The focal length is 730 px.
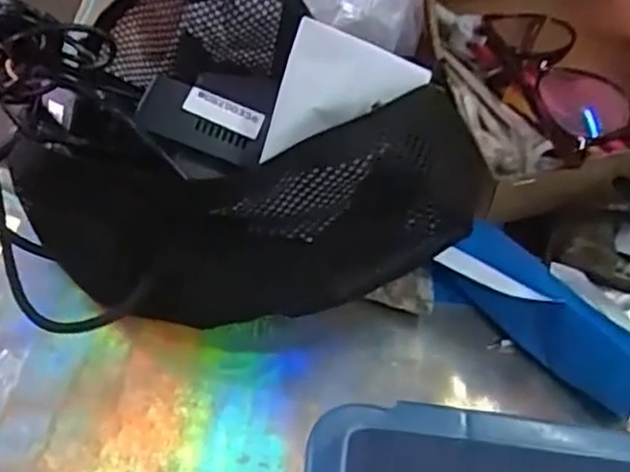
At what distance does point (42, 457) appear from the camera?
1.052 feet

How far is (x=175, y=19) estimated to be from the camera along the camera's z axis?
420mm

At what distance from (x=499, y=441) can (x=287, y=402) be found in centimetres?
12.0

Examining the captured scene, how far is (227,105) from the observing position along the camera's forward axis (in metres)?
0.38

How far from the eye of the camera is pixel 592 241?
416mm

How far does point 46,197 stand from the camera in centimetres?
36.8

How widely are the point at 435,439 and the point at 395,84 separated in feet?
0.52

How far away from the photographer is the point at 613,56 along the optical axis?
19.07 inches

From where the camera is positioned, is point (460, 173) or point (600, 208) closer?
point (460, 173)

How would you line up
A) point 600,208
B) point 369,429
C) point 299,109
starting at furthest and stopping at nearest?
point 600,208 → point 299,109 → point 369,429

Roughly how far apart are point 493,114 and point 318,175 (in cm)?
16.6

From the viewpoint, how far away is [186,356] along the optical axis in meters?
0.37

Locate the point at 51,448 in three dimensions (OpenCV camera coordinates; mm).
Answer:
(-122, 99, 323)

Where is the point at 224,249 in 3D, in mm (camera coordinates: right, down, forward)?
(-44, 7, 350)

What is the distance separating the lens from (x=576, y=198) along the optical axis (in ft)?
1.35

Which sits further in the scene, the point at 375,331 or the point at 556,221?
the point at 556,221

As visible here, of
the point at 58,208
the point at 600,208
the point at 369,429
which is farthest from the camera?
the point at 600,208

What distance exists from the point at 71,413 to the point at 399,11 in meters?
0.26

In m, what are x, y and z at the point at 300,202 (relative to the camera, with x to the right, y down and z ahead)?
(-0.008, -0.015, 0.343)

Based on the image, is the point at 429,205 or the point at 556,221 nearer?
the point at 429,205

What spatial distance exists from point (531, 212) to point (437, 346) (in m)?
0.10

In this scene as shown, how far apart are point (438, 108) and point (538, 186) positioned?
6.9 centimetres

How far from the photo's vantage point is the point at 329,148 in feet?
1.08
